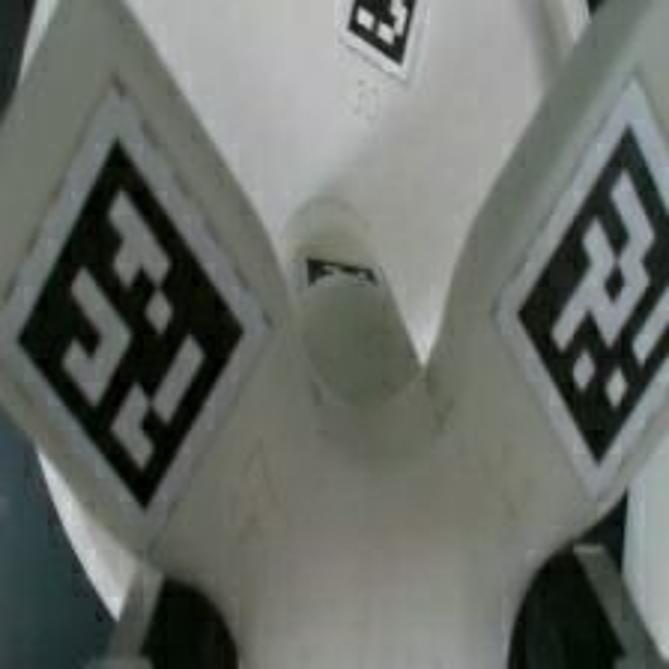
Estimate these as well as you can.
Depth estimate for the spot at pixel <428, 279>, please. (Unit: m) 0.179 m
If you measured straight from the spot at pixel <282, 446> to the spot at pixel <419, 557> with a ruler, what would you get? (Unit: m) 0.022 m
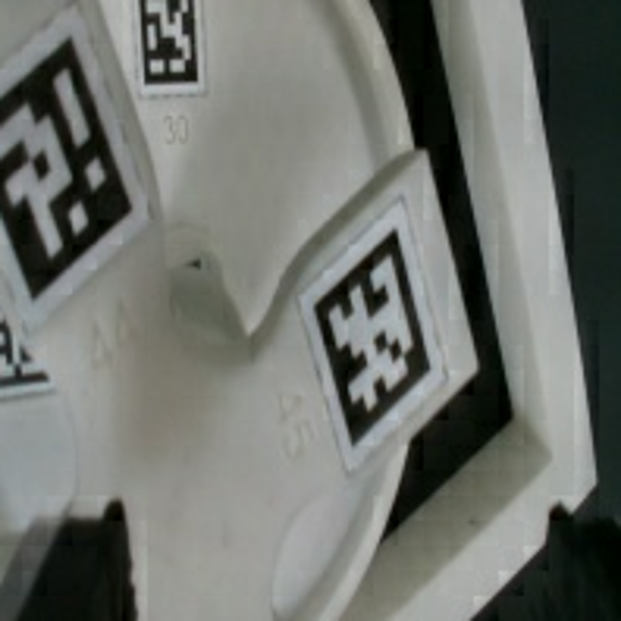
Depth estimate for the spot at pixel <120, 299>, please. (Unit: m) 0.093 m
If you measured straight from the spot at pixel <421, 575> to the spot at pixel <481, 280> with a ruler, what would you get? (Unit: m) 0.082 m
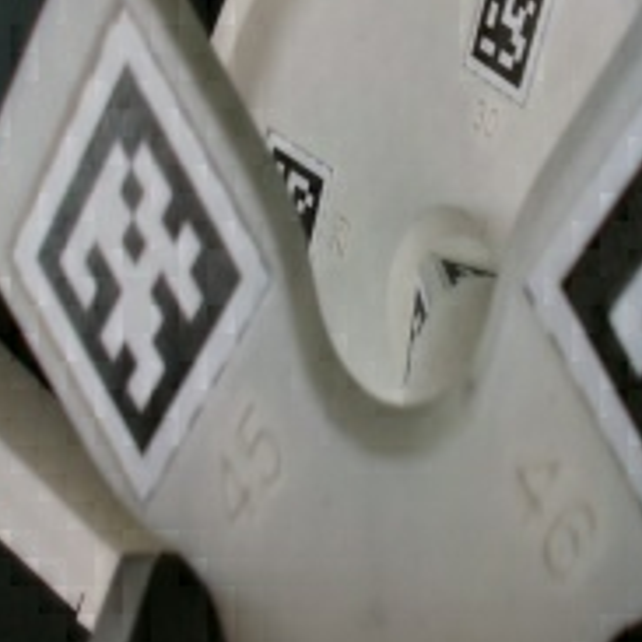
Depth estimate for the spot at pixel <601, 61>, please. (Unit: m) 0.203 m
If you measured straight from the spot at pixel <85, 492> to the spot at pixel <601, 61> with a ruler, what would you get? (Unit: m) 0.216 m
